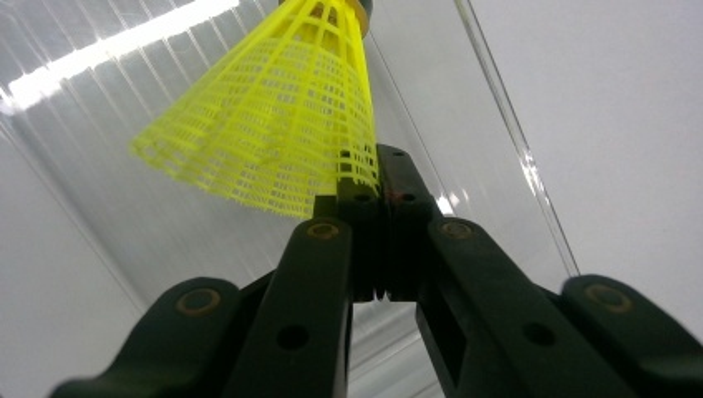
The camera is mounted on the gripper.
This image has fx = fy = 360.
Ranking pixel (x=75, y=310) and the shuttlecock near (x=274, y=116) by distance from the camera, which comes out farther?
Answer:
pixel (x=75, y=310)
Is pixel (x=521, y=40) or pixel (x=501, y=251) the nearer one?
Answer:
pixel (x=501, y=251)
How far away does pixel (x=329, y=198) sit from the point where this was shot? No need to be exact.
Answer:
10 cm
